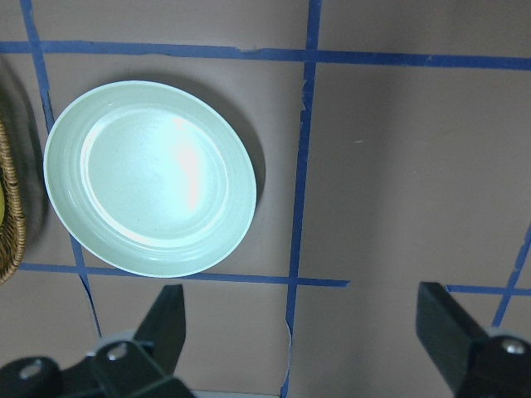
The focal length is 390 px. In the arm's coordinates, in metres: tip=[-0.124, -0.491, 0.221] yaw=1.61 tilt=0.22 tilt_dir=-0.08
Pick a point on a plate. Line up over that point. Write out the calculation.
Plate: at (150, 180)
Where the gripper would land: (295, 142)
Gap right in the image ~ -0.139 m
Gap up in the image ~ -0.035 m
Image right, in the arm's axes = (cos(yaw), sin(yaw)) = (cos(1.61), sin(1.61)) = (-0.039, 0.999)
Image up, in the arm's axes = (-sin(yaw), cos(yaw)) = (-0.999, -0.039)
Move = gap right * image right + gap up * image up = -0.139 * (-0.039, 0.999) + (-0.035) * (-0.999, -0.039) = (0.040, -0.137) m
New position = tip + move = (-0.124, -0.491) + (0.040, -0.137) = (-0.084, -0.628) m
Distance to move = sqrt(0.040**2 + (-0.137)**2) = 0.143 m
Already lined up (within 0.02 m)? 0.143 >= 0.02, so no
